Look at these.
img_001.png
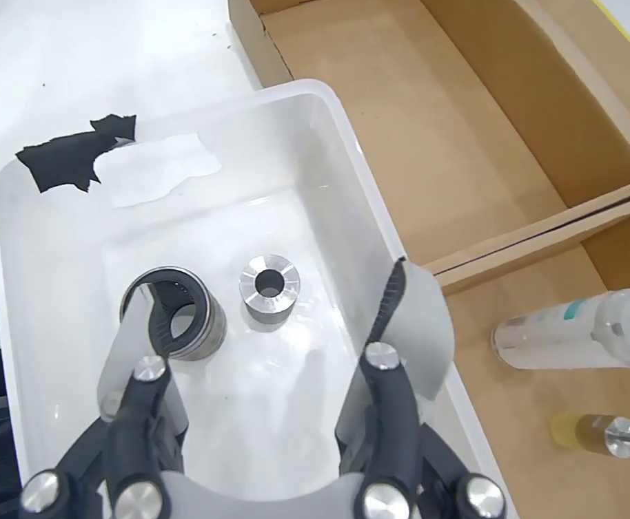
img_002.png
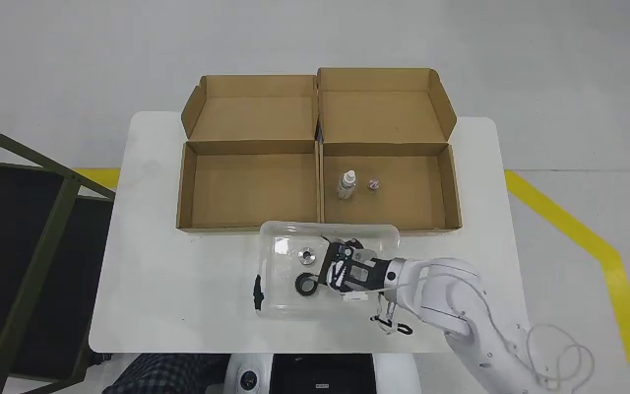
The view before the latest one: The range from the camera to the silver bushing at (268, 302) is 19.9 cm.
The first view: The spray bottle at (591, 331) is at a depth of 17.6 cm.
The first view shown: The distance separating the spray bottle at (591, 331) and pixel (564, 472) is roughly 13.0 cm.
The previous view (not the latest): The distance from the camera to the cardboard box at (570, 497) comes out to 22.5 cm.
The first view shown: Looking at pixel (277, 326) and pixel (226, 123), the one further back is pixel (277, 326).
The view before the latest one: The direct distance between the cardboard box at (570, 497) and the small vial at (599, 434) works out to 6.1 cm.
